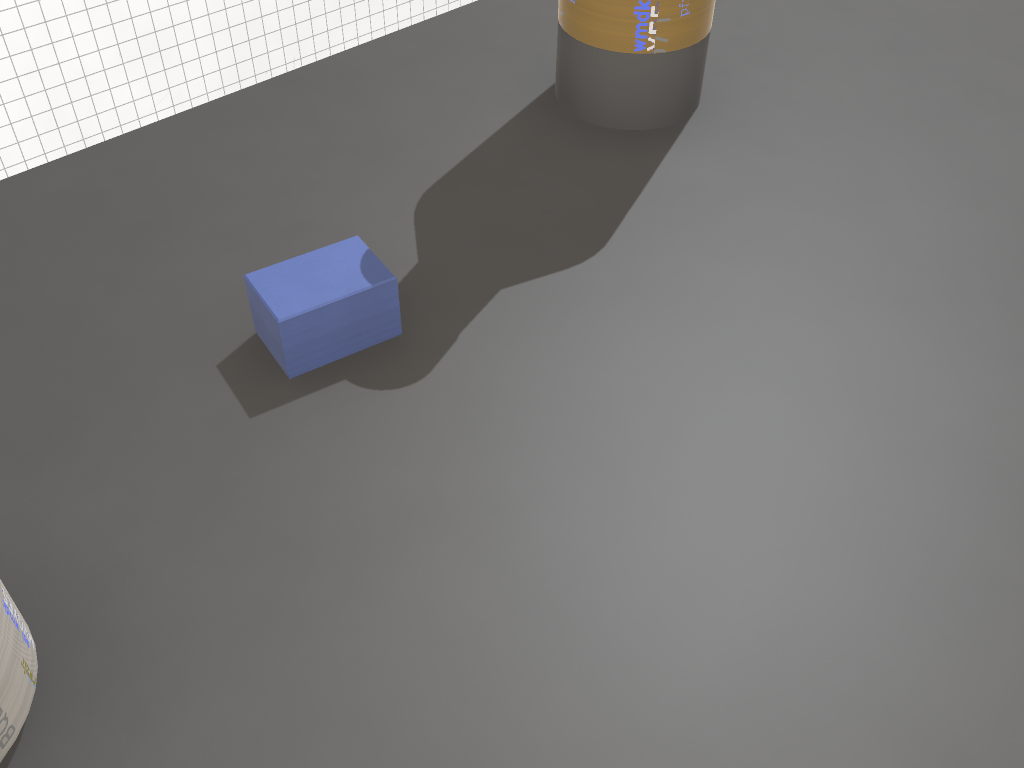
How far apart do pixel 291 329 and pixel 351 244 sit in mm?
46

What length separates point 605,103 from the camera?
1.605 feet

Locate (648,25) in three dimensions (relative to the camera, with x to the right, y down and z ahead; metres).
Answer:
(0.063, -0.165, 0.459)

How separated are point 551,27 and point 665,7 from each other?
139 mm

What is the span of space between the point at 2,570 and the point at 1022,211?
43.2 cm

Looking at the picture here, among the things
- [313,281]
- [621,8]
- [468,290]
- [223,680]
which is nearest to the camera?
[223,680]

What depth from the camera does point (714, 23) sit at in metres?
0.586

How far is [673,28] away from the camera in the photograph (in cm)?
46.3

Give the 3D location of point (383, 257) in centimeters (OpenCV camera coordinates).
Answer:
(-5.4, -5.3, 41.8)

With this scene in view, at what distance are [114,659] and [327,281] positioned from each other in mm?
147

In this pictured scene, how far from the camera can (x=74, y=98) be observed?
26.39 inches

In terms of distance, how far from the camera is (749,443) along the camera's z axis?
1.127ft

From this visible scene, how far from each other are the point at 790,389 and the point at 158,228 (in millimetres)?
273

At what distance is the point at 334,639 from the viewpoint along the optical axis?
28.7 centimetres

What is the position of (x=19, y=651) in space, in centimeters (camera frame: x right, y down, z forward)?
(-12.9, 7.0, 26.0)

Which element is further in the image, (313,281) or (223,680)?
(313,281)

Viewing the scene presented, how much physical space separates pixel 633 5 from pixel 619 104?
0.049 meters

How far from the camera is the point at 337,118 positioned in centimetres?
50.2

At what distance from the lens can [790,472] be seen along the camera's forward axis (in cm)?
33.4

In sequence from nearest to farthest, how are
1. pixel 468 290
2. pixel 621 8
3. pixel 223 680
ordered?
pixel 223 680, pixel 468 290, pixel 621 8

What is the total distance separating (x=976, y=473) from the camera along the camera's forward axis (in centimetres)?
33.5

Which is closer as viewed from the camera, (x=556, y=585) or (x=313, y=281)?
(x=556, y=585)
